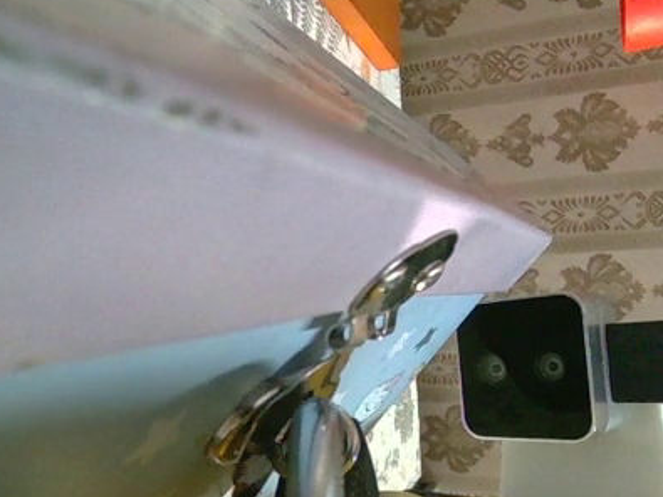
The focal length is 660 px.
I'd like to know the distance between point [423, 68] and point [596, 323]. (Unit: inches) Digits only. 19.6
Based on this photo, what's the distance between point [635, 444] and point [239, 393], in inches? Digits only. 6.2
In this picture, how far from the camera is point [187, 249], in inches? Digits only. 1.8
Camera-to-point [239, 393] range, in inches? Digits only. 2.7
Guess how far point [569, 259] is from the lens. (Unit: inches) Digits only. 23.3
